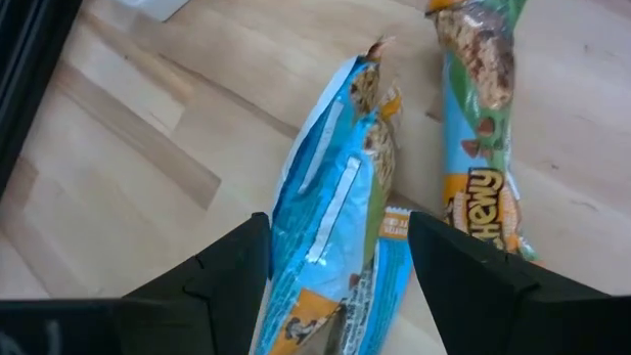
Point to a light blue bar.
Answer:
(332, 251)

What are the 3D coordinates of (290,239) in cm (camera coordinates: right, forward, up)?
(-1.0, 14.2, -2.6)

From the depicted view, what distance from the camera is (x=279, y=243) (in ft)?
0.48

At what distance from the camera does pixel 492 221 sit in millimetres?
128

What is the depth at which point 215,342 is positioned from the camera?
61mm

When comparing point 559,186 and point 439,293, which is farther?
point 559,186

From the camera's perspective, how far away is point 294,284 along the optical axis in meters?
0.13

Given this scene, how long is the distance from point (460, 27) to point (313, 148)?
0.08 m

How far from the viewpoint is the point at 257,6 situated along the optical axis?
0.20 m

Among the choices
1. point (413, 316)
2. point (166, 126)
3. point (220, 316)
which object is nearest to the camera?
point (220, 316)

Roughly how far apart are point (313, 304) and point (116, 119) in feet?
0.68

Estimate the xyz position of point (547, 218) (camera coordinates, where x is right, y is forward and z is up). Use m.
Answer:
(0.096, 0.137, -0.017)

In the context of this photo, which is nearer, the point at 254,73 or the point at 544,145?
the point at 544,145

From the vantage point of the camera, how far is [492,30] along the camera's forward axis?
12.8 centimetres

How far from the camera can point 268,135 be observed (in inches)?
7.56

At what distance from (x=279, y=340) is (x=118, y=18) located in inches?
10.11

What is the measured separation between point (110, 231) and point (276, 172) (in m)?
0.14

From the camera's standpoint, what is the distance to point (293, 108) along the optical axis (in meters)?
0.19
